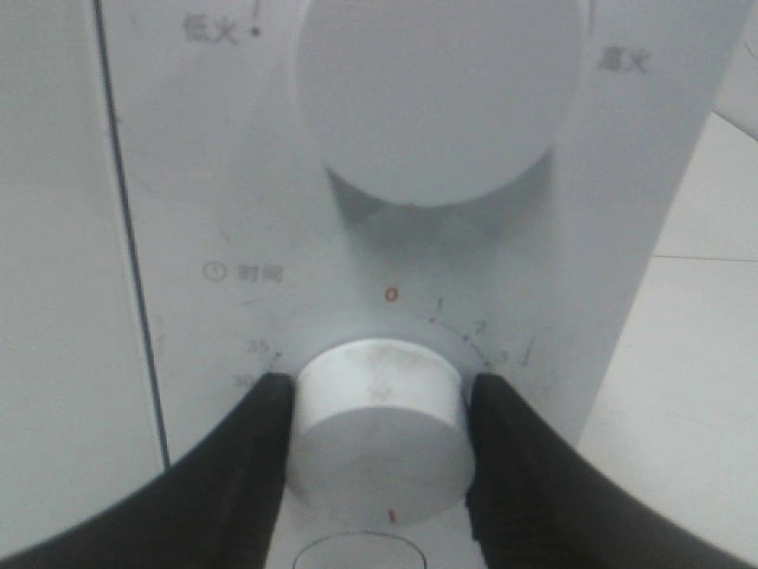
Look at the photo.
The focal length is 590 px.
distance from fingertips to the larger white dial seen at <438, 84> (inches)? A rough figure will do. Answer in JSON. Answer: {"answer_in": 3}
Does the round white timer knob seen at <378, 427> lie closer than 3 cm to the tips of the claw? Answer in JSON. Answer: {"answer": true}
